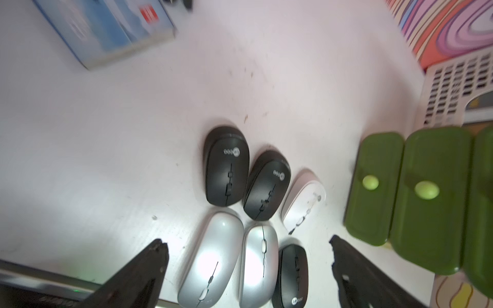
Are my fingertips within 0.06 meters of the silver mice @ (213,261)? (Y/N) N.
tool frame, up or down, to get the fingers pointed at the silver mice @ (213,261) Down.
